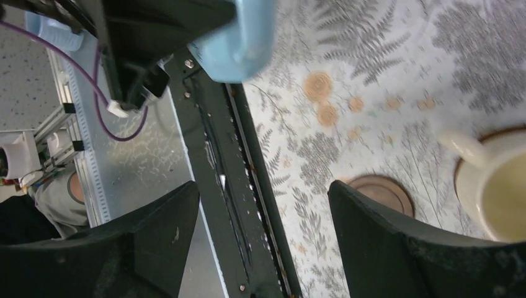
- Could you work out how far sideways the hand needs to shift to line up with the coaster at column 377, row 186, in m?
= right 0.137
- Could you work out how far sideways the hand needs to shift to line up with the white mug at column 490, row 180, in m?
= right 0.169
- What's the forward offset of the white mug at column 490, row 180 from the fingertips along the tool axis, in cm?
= 3.0
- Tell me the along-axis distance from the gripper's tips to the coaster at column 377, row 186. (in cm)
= 9.6
